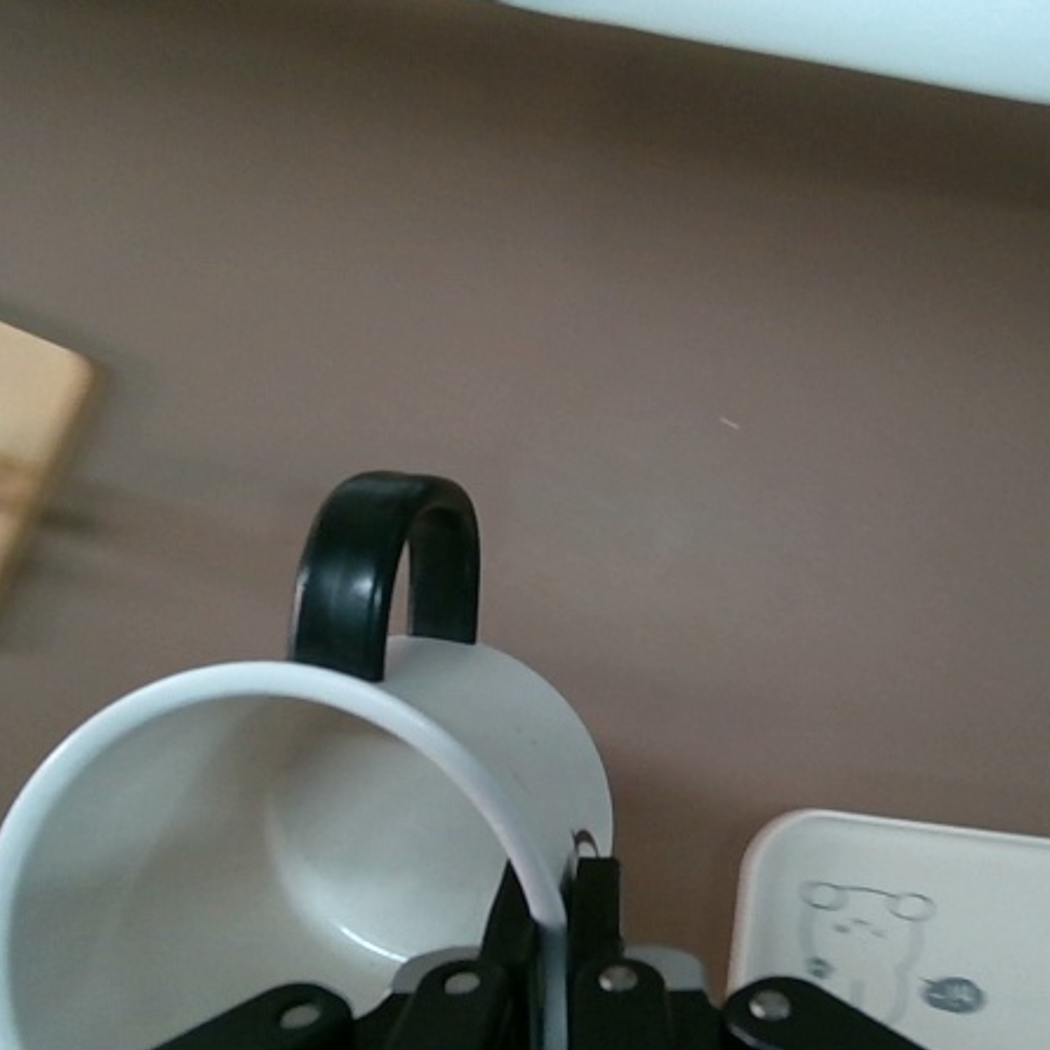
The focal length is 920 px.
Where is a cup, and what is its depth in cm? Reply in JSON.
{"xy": [250, 827], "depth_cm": 19.0}
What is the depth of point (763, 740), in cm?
43.2
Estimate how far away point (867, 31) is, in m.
0.441
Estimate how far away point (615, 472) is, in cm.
44.5
